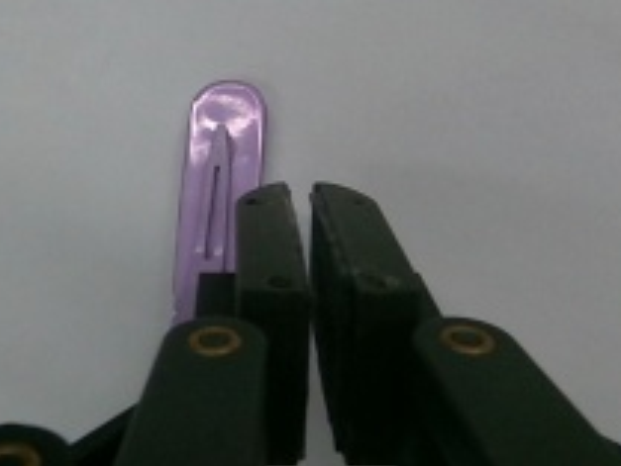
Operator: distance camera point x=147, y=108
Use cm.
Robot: 12.8 cm.
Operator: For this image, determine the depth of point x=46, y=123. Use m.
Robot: 0.129 m.
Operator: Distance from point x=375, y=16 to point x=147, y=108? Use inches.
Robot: 1.9 in.
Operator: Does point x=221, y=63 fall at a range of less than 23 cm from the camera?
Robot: Yes.
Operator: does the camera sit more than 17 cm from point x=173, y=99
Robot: No.
